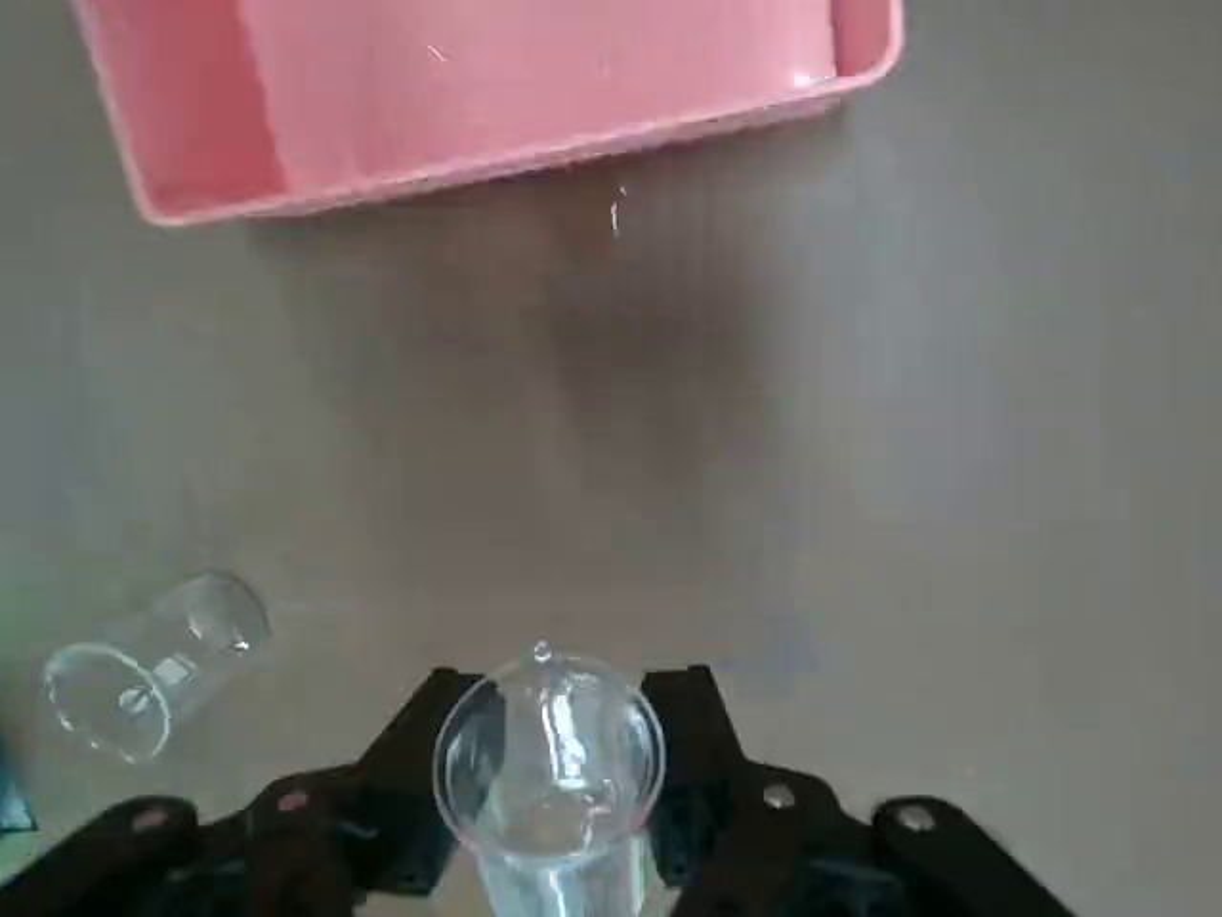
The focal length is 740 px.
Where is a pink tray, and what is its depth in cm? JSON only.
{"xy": [480, 98], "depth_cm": 37.9}
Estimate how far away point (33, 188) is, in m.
0.445
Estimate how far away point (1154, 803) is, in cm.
41.6
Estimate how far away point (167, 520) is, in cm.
49.3
